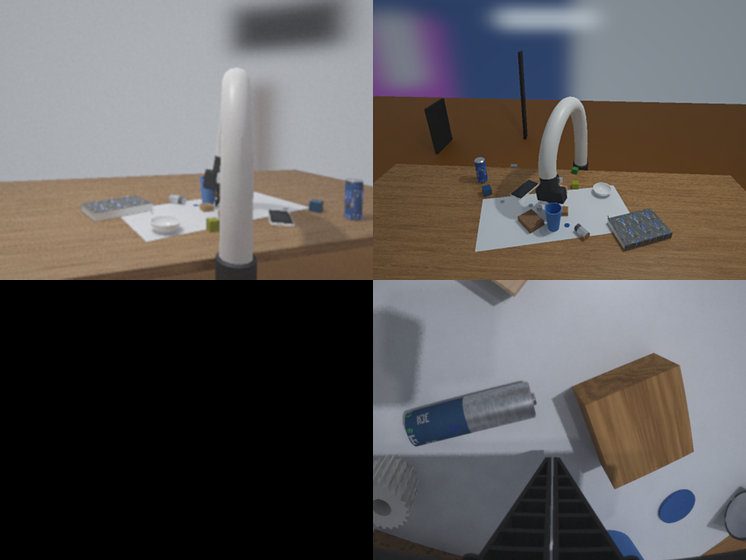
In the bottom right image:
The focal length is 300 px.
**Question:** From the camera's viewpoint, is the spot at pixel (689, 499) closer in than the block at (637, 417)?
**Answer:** No.

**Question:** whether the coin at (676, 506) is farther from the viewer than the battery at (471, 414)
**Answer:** Yes.

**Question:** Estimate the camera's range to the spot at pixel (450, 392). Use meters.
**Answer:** 0.116 m.

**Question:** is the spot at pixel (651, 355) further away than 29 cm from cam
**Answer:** No.

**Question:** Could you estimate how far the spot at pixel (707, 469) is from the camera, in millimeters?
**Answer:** 160 mm.

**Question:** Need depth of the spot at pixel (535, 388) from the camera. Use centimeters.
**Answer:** 12.2 cm.

